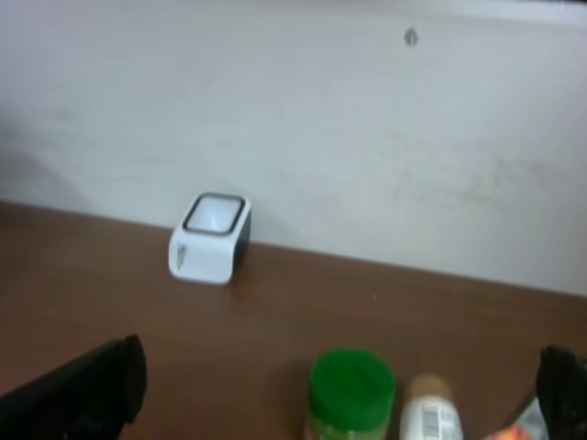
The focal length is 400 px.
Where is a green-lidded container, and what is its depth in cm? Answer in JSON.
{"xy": [352, 383], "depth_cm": 30.0}
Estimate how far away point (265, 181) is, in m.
0.624
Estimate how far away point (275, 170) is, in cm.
61.4
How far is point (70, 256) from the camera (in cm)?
57.4
